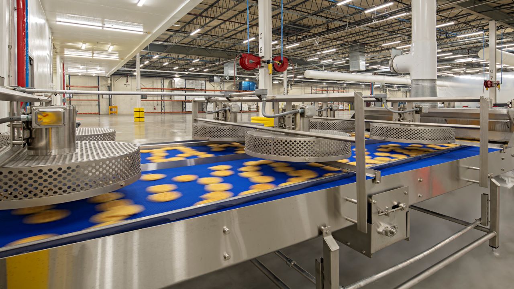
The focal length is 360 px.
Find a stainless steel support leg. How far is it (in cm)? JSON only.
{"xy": [494, 212], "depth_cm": 370.6}
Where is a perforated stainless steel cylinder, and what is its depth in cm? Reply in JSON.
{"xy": [296, 147], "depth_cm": 255.0}
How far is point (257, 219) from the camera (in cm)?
200.0
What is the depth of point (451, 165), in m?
3.080
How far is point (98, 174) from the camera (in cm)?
182.4
